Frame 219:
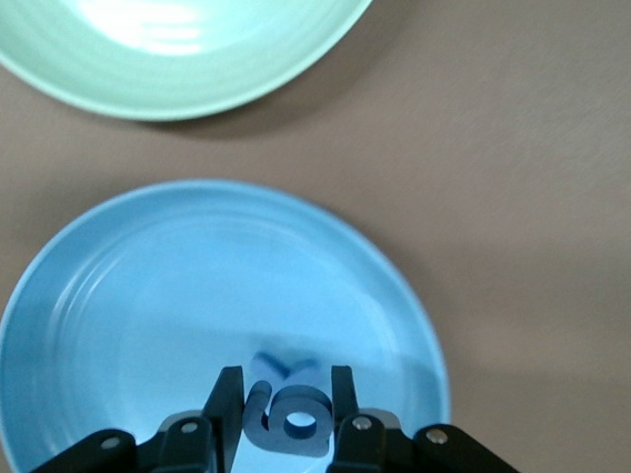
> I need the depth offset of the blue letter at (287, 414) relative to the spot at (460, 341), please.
about -0.053 m
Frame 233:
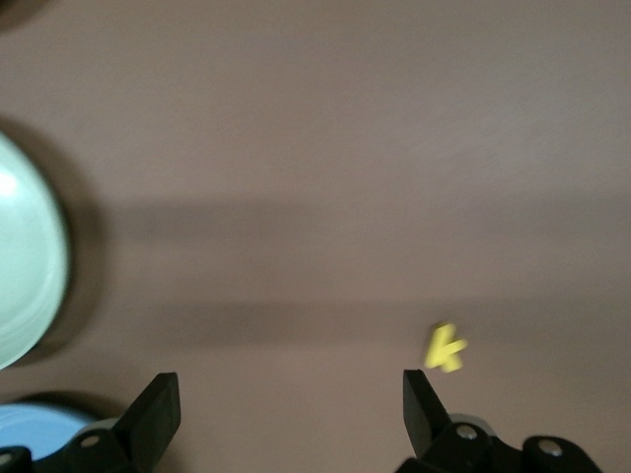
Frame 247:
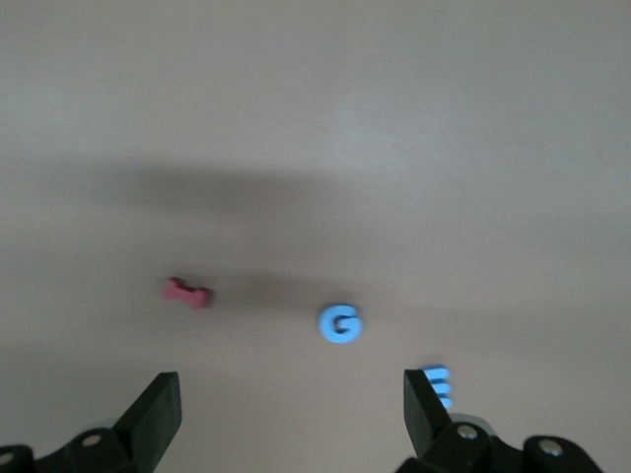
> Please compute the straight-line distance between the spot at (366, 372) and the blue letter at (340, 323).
about 0.053 m
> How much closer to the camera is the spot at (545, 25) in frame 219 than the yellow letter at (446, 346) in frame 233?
0.103 m
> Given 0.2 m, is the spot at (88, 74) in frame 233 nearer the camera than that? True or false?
false
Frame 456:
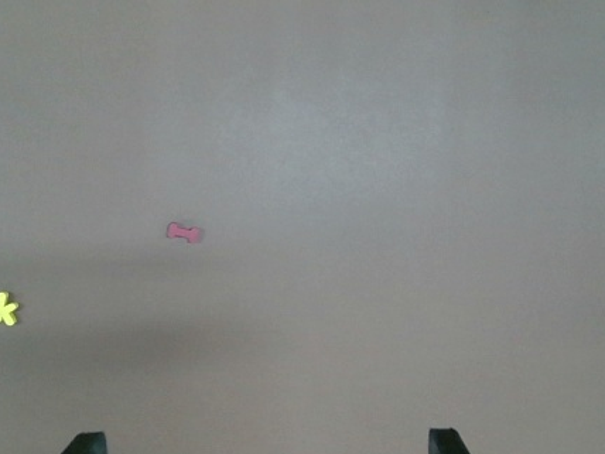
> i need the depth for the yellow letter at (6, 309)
about 0.588 m
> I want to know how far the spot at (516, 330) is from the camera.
about 0.660 m
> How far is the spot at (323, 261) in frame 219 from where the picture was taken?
about 0.198 m
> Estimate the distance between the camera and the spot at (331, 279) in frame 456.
about 0.630 m
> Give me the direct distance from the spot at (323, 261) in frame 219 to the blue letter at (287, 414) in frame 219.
about 0.070 m
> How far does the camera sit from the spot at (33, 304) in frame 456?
about 0.594 m
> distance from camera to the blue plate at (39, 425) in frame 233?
about 0.306 m
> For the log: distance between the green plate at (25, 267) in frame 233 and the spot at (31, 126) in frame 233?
about 0.104 m
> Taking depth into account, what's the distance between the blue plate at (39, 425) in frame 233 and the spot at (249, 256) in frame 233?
about 0.223 m
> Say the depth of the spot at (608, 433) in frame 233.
about 0.297 m
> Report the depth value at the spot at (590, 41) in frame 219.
about 0.181 m
